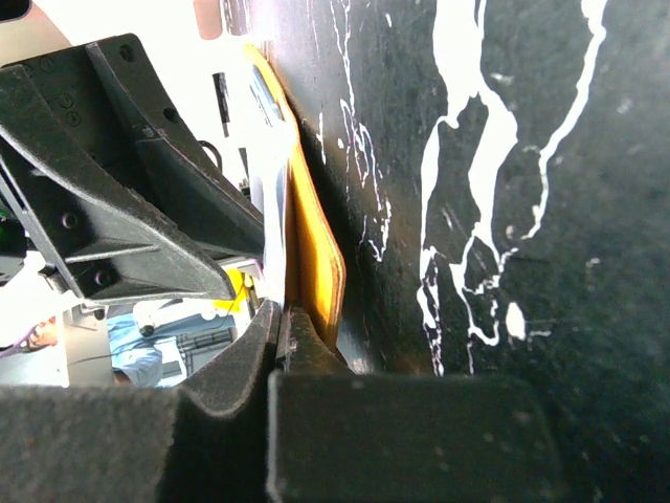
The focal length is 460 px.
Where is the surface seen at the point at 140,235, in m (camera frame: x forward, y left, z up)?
(0.178, 0.079, 0.007)

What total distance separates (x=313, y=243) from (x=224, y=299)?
0.06 m

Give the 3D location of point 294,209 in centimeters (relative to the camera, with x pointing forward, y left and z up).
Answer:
(14.3, 1.3, 1.3)

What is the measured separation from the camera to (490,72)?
0.05 m

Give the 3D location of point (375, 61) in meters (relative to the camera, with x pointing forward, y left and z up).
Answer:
(0.084, -0.007, 0.035)

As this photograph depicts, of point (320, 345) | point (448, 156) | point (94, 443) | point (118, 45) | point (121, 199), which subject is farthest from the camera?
point (118, 45)

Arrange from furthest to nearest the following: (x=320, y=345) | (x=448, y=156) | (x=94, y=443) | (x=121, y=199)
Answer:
(x=121, y=199) > (x=320, y=345) > (x=448, y=156) > (x=94, y=443)

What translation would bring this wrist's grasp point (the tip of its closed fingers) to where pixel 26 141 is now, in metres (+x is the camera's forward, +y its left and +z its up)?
(0.011, 0.096, 0.060)

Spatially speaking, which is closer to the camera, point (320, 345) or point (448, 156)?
point (448, 156)

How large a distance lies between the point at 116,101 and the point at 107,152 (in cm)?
2.3

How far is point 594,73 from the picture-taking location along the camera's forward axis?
0.04 metres

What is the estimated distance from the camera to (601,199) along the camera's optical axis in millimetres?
42

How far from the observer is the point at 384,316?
0.11 meters

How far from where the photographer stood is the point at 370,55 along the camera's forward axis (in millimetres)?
86

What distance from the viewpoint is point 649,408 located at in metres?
0.04

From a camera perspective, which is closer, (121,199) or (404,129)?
(404,129)

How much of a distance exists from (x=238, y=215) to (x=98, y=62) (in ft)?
0.29

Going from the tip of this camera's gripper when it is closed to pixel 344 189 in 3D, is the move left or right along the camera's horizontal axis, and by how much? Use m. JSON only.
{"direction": "right", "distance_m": 0.020}

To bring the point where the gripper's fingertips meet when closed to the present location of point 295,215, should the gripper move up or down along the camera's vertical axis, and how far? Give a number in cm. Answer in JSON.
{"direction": "up", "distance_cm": 3.1}

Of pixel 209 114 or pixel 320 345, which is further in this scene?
pixel 209 114

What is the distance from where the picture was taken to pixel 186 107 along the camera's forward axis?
0.66 metres

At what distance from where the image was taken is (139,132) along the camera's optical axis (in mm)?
198

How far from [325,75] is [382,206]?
4.3 cm

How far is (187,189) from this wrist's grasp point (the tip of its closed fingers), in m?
0.08

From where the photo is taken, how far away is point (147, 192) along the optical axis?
20.9cm

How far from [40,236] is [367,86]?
0.546 ft
